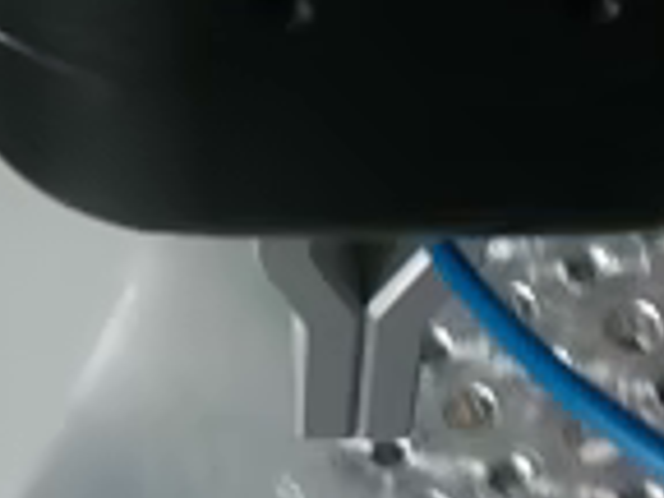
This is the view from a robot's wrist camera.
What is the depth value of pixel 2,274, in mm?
1237 mm

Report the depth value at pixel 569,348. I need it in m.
0.225 m

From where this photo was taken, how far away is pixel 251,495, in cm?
22.6 cm

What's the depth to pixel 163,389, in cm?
24.4 cm

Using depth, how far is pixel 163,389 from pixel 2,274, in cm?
102.8 cm

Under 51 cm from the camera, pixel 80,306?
no

